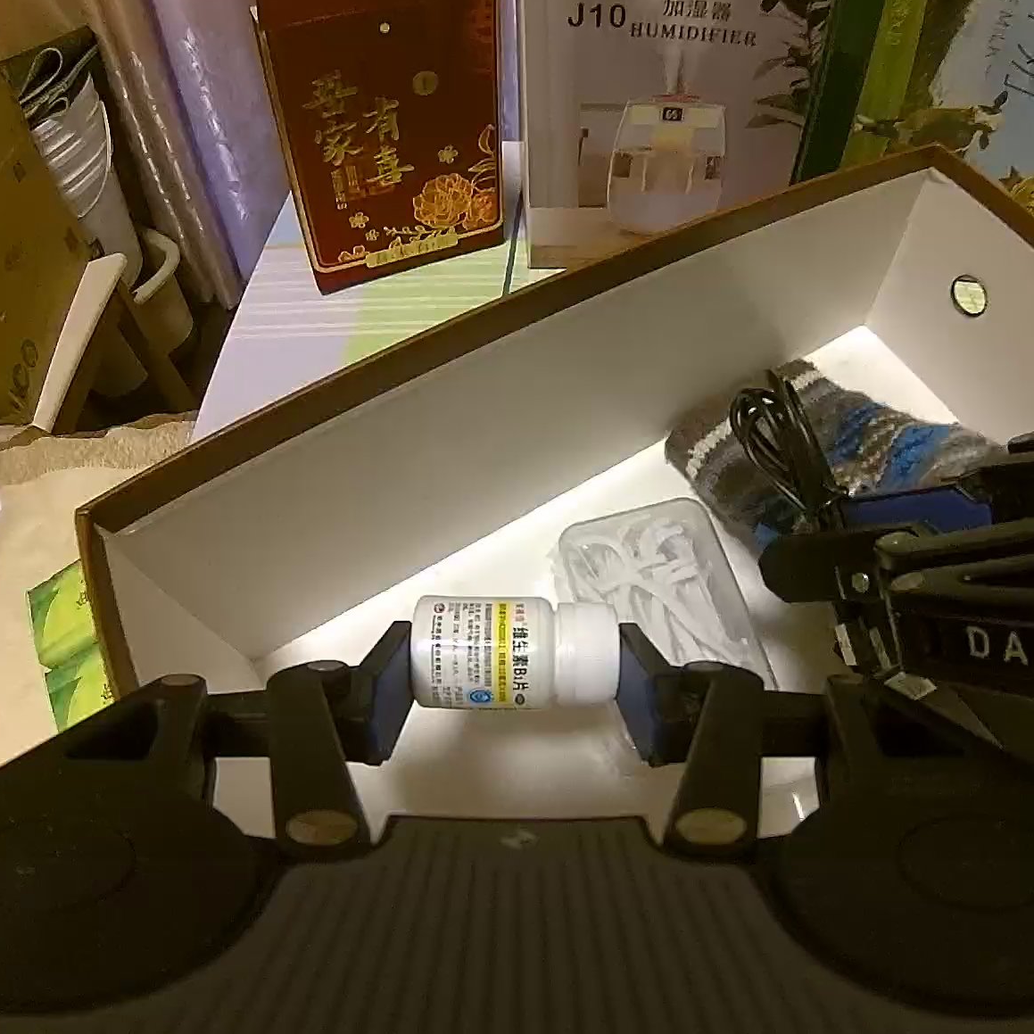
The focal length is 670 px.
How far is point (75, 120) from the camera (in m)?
0.811
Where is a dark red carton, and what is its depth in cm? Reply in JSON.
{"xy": [392, 124], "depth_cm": 27.2}
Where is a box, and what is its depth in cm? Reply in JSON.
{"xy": [446, 445], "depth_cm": 19.7}
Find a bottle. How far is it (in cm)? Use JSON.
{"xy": [513, 655], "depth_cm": 13.9}
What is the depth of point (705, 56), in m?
0.237
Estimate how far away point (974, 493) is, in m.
0.146
